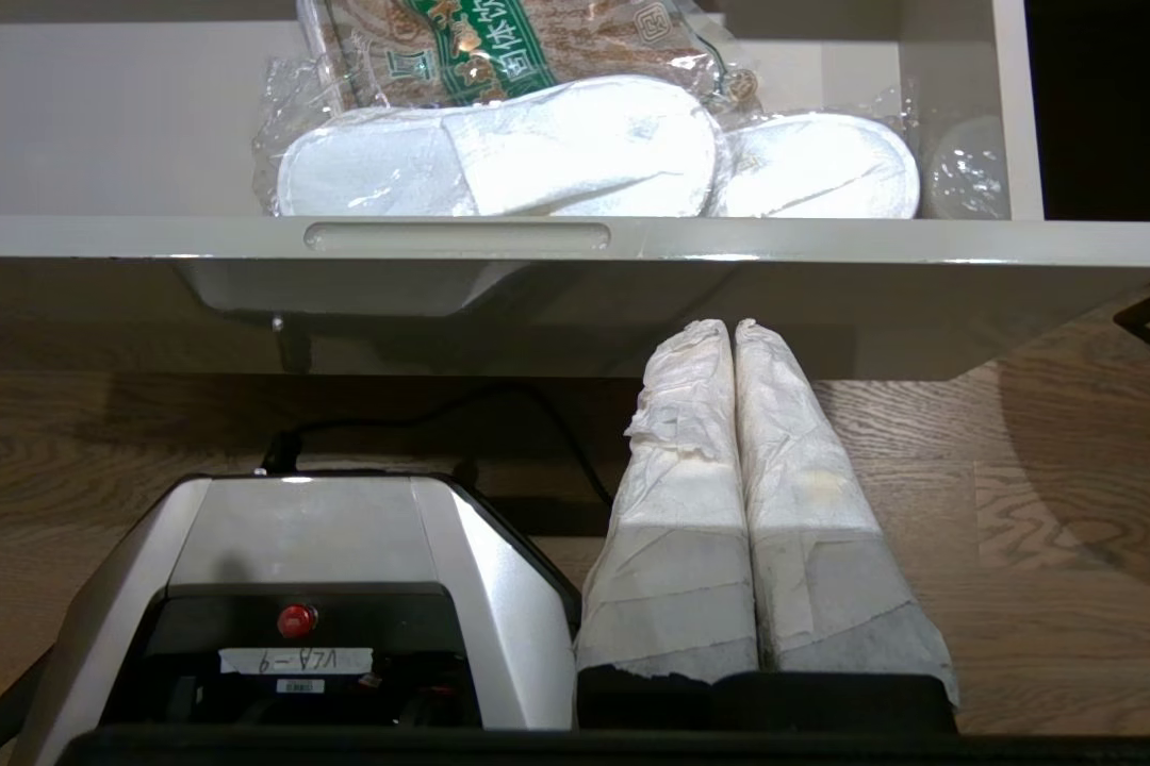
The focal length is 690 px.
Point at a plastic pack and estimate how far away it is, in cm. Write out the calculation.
Pixel: (413, 51)
Endpoints: (313, 54), (741, 56)
Span in the image = √((741 - 313)² + (56 - 54)²) = 428 px
Actual span ≈ 29.7 cm
Distance = focal length · actual span / span in the image = 690 · 29.7 / 428 = 47.9 cm
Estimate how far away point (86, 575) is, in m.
0.820
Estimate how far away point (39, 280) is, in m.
0.313
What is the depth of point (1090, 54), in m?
0.929
